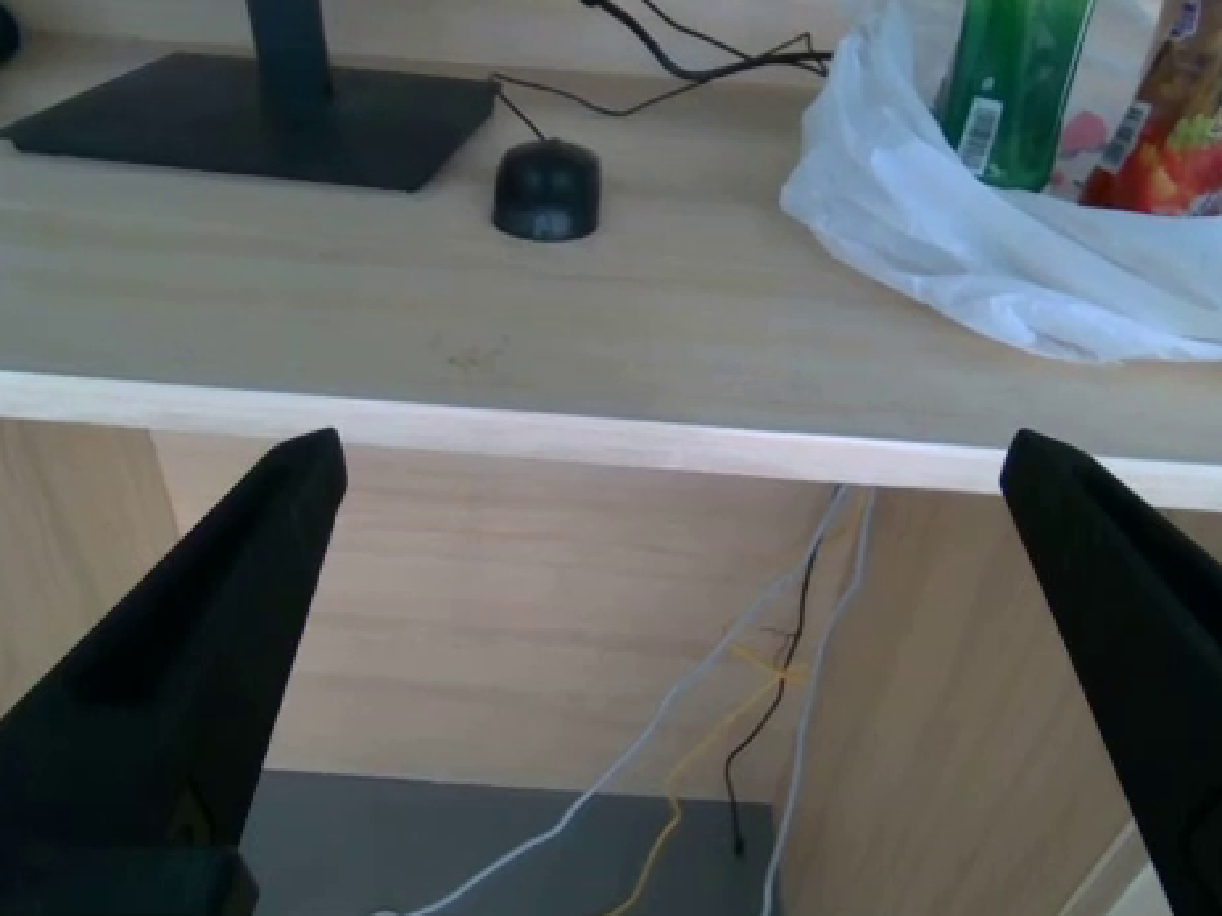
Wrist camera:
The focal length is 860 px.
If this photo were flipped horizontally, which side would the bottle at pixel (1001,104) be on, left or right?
Left.
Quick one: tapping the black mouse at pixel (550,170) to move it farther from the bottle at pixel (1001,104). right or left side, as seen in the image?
Right.
